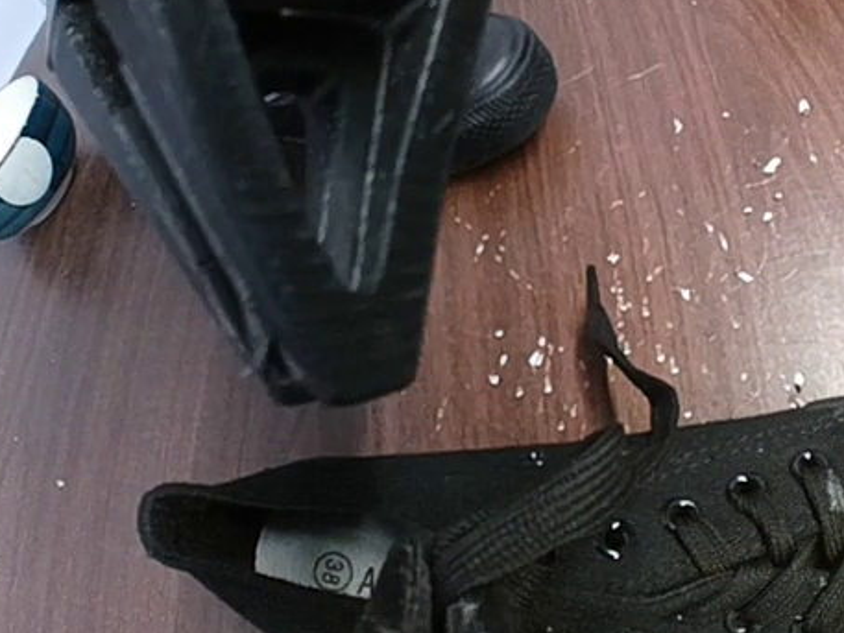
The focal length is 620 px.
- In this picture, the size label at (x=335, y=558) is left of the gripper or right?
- left
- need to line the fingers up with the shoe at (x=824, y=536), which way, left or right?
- right
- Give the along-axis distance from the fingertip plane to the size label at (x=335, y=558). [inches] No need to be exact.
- 2 inches
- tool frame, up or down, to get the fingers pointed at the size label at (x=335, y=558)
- down
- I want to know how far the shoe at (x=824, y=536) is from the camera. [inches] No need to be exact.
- 4 inches
